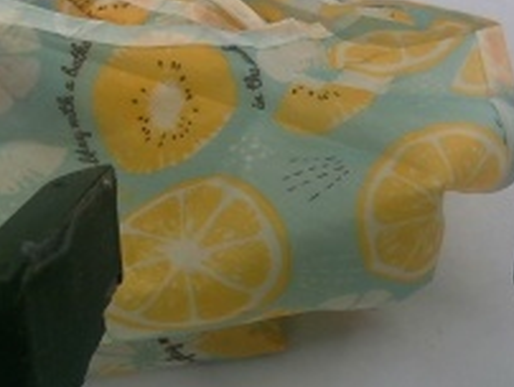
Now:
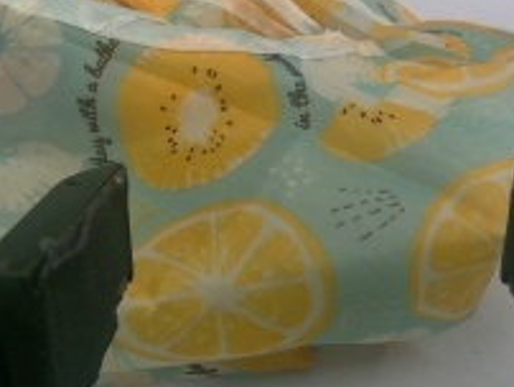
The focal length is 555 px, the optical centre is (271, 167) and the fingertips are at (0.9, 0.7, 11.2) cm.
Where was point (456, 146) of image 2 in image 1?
[394, 115]
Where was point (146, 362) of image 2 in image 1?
[123, 332]
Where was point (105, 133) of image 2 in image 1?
[85, 127]
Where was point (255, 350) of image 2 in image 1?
[224, 314]
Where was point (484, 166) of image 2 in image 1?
[419, 130]
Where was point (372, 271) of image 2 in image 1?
[322, 226]
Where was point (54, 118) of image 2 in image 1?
[38, 116]
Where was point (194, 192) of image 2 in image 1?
[166, 173]
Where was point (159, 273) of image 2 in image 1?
[134, 244]
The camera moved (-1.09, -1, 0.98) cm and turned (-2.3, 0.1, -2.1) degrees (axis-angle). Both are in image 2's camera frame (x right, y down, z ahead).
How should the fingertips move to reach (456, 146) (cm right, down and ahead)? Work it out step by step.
Same point in image 1: (394, 115)
Lens distortion: small
With the camera's turn undone = (394, 115) rotated by (2.3, -0.1, 2.1) degrees = (396, 97)
Shift in x = 396 - 456 = -60 px
Pixels from centre = 396 - 271 = 125 px
Depth = (focal length · move right - pixels from centre · move ahead) / shift = (555 · (-1.09) - 125 · 0.98) / (-60) = (-604.95 - 122.5) / (-60) = -727.45 / (-60) = 12.1 cm
Right of the camera = (x - centre x) · depth / focal length = (456 - 271) · 12.1 / 555 = 4.0 cm
Down from the camera = (y - centre y) · depth / focal length = (146 - 167) · 12.1 / 555 = -0.5 cm
Offset = (right, down, depth) - fingertips = (4.0, -0.5, 12.1) - (0.9, 0.7, 11.2) = (3.1, -1.2, 0.9) cm
Between the fingers? maybe
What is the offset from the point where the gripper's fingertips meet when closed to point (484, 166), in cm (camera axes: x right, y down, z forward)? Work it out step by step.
Same point in image 1: (419, 130)
Lens distortion: small
With the camera's turn undone = (419, 130) rotated by (2.3, -0.1, 2.1) degrees = (420, 113)
Shift in x = 420 - 484 = -64 px
Pixels from centre = 420 - 271 = 149 px
Depth = (focal length · move right - pixels from centre · move ahead) / shift = (555 · (-1.09) - 149 · 0.98) / (-64) = (-604.95 - 146.02) / (-64) = -750.97 / (-64) = 11.7 cm
Right of the camera = (x - centre x) · depth / focal length = (484 - 271) · 11.7 / 555 = 4.5 cm
Down from the camera = (y - centre y) · depth / focal length = (166 - 167) · 11.7 / 555 = 0.0 cm
Offset = (right, down, depth) - fingertips = (4.5, 0.0, 11.7) - (0.9, 0.7, 11.2) = (3.6, -0.7, 0.5) cm
Between the fingers? maybe
